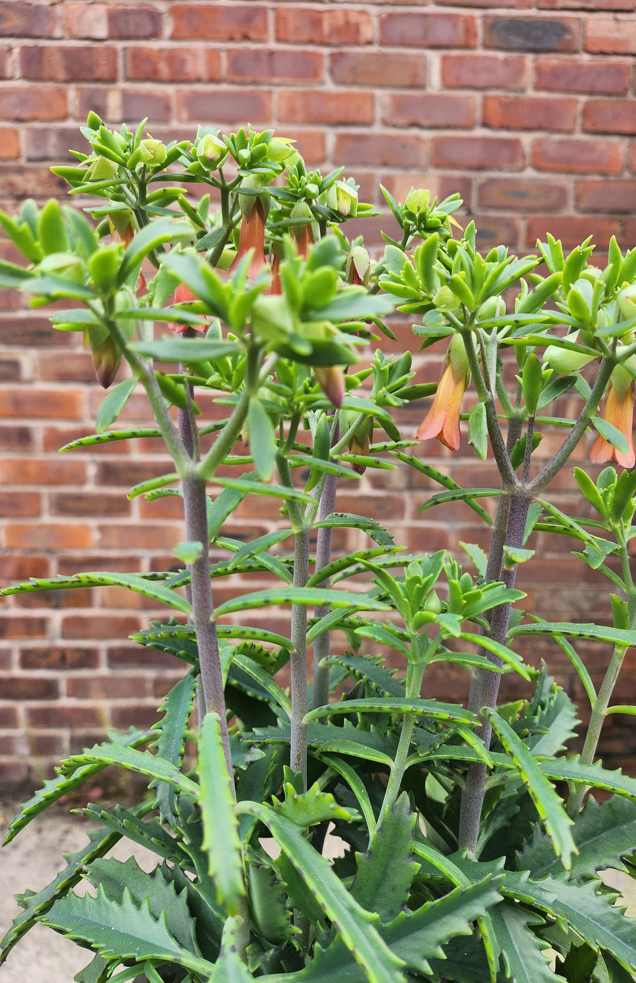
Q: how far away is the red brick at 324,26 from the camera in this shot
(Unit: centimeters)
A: About 184.9 centimeters
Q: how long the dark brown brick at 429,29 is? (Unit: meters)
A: About 0.216 meters
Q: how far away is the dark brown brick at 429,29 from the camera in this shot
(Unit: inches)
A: About 73.5 inches
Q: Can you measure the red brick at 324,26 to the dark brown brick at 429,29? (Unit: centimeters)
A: About 23.6 centimeters
